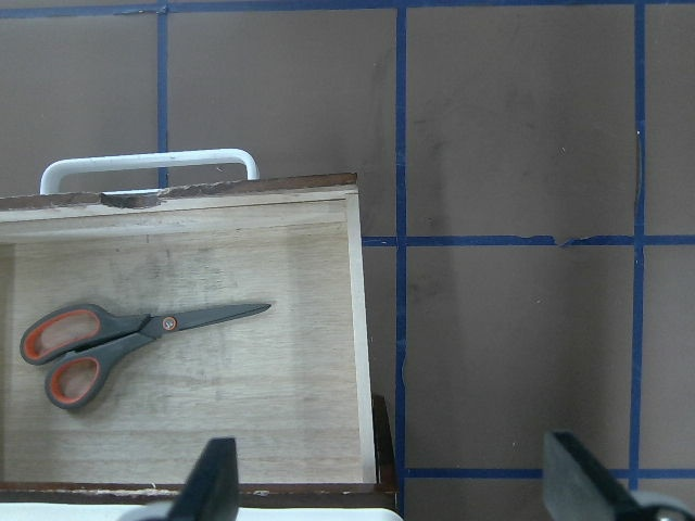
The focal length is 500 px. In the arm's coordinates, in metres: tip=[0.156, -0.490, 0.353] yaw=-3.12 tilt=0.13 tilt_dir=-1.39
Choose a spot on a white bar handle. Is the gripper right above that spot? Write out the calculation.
White bar handle: pixel (61, 168)
Spot straight below the gripper: (372, 329)
Offset right in the image ≈ -0.233 m
Offset up in the image ≈ 0.140 m
Image right, in the arm's axes = (cos(yaw), sin(yaw)) = (cos(-3.12), sin(-3.12)) = (-1.000, -0.022)
Image up, in the arm's axes = (-sin(yaw), cos(yaw)) = (0.022, -1.000)
Move = offset right × image right + offset up × image up = -0.233 × (-1.000, -0.022) + 0.140 × (0.022, -1.000) = (0.236, -0.135) m
New position = tip + move = (0.156, -0.490) + (0.236, -0.135) = (0.392, -0.625) m
Distance to move = √(0.236² + (-0.135)²) = 0.272 m
Lined up (within 0.02 m)? 0.272 ≥ 0.02, so no
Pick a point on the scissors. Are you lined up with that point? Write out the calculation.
Scissors: pixel (88, 339)
Spot straight below the gripper: (372, 329)
Offset right in the image ≈ -0.221 m
Offset up in the image ≈ 0.010 m
Image right, in the arm's axes = (cos(yaw), sin(yaw)) = (cos(-3.12), sin(-3.12)) = (-1.000, -0.022)
Image up, in the arm's axes = (-sin(yaw), cos(yaw)) = (0.022, -1.000)
Move = offset right × image right + offset up × image up = -0.221 × (-1.000, -0.022) + 0.010 × (0.022, -1.000) = (0.221, -0.005) m
New position = tip + move = (0.156, -0.490) + (0.221, -0.005) = (0.377, -0.495) m
Distance to move = √(0.221² + (-0.005)²) = 0.221 m
Lined up (within 0.02 m)? 0.221 ≥ 0.02, so no
